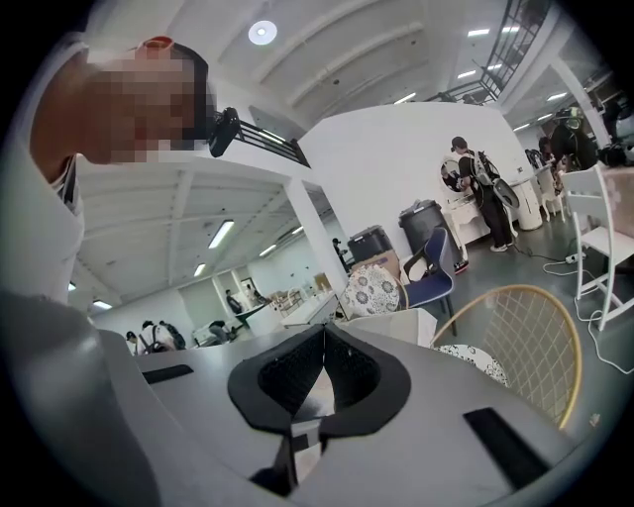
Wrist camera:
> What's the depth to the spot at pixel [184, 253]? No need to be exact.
2.90 metres, roughly.
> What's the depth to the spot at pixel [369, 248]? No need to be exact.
2.02 metres, roughly.
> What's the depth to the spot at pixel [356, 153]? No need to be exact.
2.48 metres, roughly.
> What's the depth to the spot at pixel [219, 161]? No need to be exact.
1.21 metres, roughly.
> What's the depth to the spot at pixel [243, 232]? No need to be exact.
3.83 metres, roughly.
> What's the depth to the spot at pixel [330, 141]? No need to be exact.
2.64 metres, roughly.
